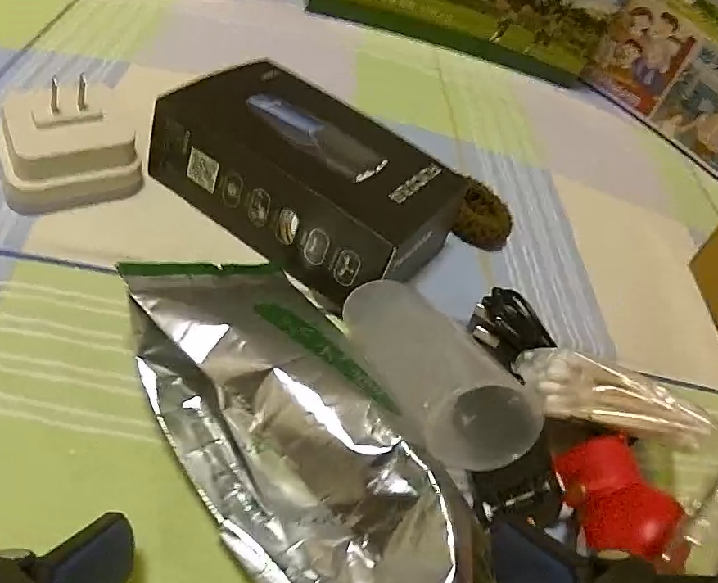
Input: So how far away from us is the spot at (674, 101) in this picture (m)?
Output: Somewhere near 0.564 metres.
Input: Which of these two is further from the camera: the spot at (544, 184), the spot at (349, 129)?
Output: The more distant is the spot at (544, 184).
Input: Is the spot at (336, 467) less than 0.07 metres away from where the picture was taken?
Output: nope
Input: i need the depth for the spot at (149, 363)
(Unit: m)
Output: Depth: 0.187 metres.
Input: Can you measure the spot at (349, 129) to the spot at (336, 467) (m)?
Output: Just about 0.167 metres.
